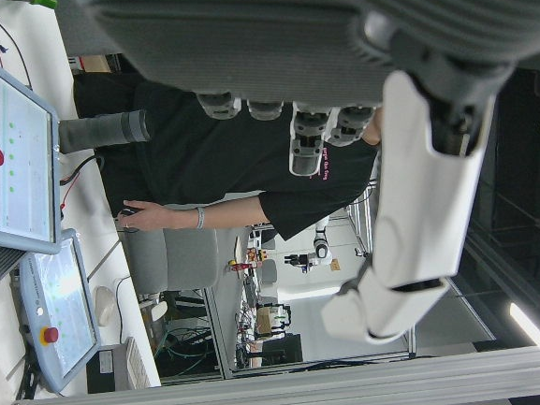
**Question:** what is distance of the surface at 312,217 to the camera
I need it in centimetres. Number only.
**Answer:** 120.8

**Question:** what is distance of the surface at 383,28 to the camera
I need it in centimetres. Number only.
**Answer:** 7.6

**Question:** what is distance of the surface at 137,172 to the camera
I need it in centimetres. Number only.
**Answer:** 110.4

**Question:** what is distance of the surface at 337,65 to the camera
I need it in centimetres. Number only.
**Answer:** 9.0

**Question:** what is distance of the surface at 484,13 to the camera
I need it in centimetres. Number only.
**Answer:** 6.1

